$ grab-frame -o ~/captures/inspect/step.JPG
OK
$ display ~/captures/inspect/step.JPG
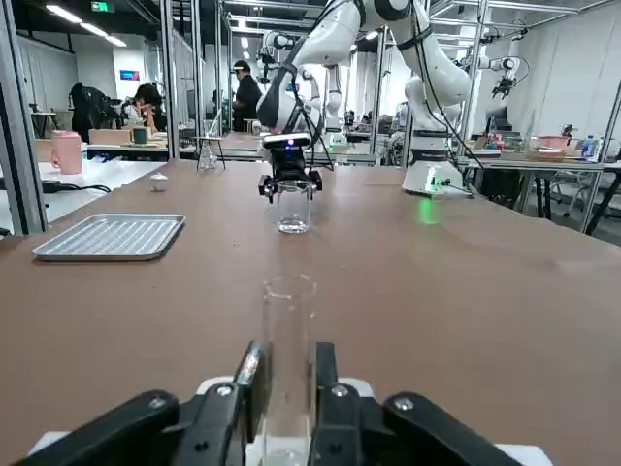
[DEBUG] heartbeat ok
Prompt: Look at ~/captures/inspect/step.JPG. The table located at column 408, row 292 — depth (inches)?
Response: about 21.2 in

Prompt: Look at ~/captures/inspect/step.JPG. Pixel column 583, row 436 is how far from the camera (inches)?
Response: about 11.8 in

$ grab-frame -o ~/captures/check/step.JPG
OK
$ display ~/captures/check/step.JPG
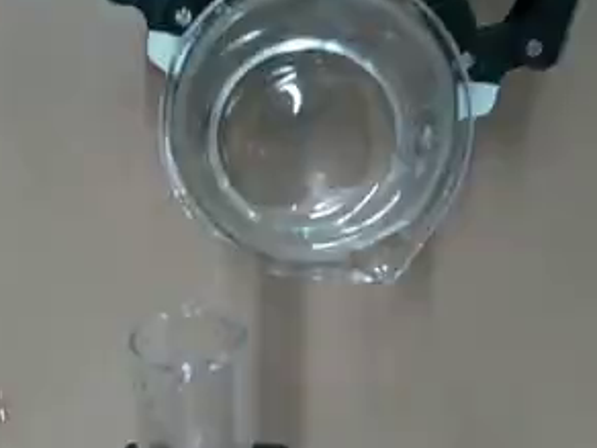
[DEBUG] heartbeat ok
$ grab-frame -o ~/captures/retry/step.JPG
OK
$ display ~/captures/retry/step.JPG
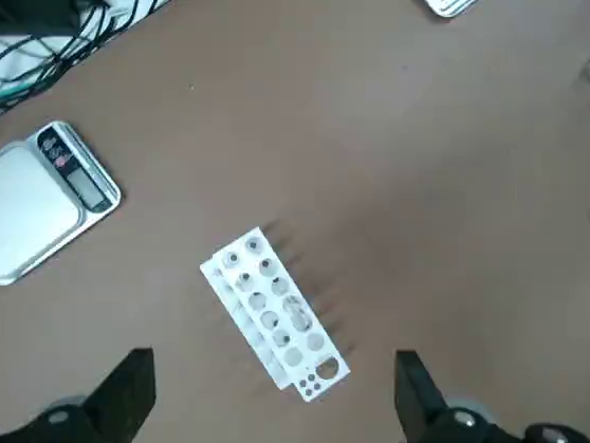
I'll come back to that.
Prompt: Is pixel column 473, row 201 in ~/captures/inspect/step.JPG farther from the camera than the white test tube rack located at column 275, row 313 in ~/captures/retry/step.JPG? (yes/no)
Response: yes

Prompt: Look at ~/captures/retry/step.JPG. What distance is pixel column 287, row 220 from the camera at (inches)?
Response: about 24.6 in

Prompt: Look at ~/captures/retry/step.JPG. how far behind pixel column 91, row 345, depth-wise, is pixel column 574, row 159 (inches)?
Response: about 3.9 in

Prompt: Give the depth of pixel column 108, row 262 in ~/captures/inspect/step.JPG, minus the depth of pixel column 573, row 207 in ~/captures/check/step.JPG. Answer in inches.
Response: 11.3 in

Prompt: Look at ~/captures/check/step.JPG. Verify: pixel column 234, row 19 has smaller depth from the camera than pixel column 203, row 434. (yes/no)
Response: no

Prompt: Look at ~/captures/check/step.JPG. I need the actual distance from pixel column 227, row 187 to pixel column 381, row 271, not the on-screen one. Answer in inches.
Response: about 3.5 in

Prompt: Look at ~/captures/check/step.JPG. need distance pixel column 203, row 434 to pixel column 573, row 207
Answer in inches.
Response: about 8.6 in

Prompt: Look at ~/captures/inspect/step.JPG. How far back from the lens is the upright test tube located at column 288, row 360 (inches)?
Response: about 5.1 in

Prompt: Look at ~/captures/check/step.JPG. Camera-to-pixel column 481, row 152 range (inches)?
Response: about 11.8 in

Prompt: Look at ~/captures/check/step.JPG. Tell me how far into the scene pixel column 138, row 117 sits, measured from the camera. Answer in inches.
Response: about 11.4 in

